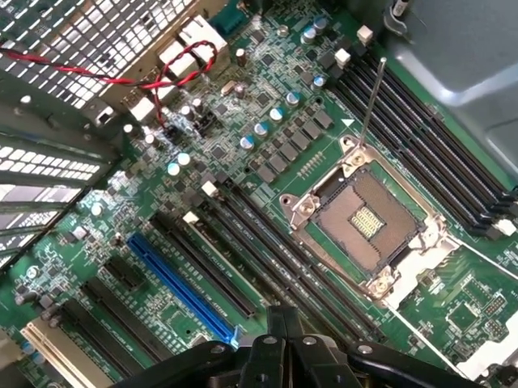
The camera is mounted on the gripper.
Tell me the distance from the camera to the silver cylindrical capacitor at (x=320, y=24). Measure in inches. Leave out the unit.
8.0
